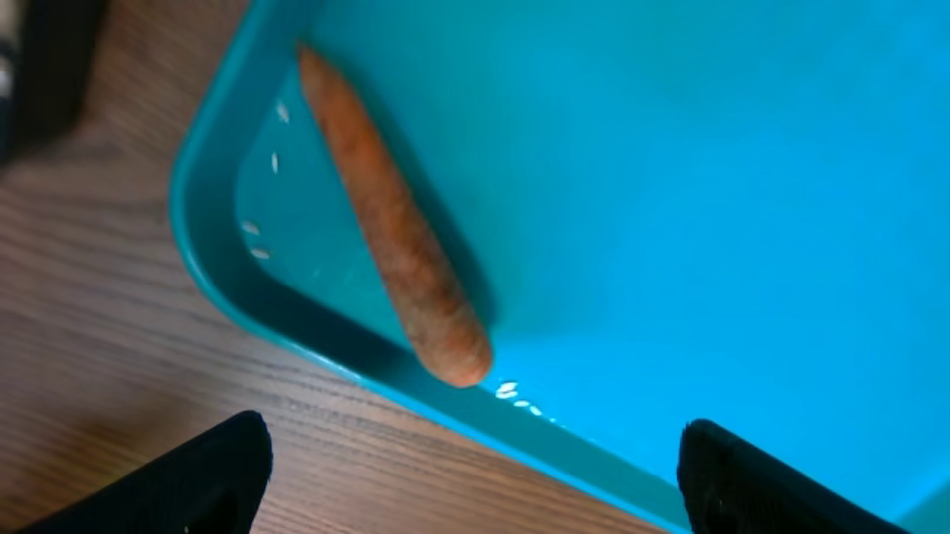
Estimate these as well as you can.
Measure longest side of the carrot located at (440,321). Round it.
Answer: roughly 12 cm
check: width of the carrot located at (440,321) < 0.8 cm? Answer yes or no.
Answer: no
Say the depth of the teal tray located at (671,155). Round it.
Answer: roughly 17 cm
